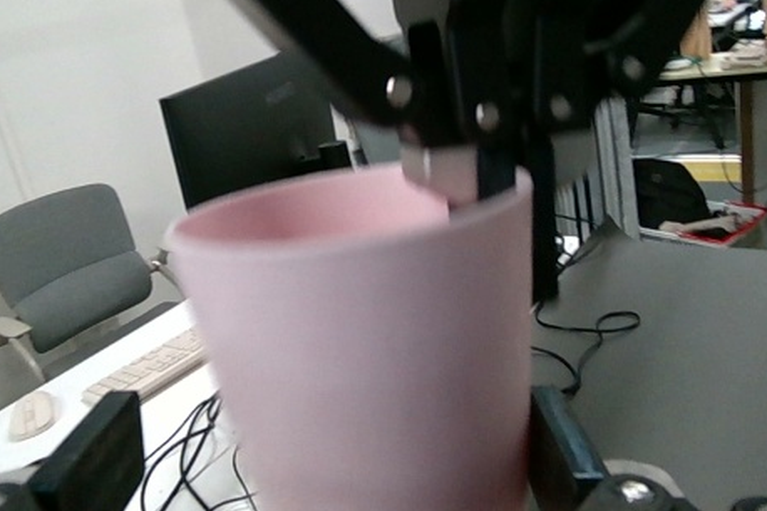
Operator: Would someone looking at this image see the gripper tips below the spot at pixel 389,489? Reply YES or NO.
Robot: NO.
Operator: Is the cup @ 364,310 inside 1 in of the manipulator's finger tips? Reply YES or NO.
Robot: NO.
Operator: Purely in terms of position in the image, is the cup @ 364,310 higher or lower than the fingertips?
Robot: Higher.
